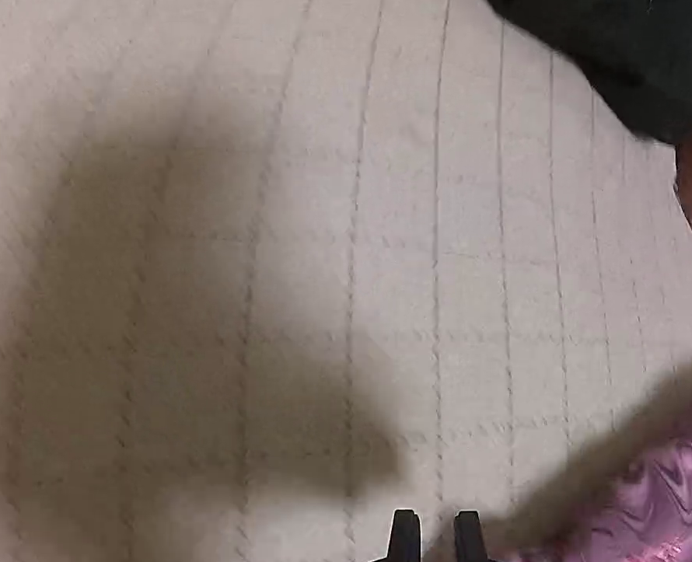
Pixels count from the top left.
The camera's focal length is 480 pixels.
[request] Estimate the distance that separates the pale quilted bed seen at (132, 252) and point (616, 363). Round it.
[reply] 20 cm.
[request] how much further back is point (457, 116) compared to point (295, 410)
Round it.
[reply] 7 cm.
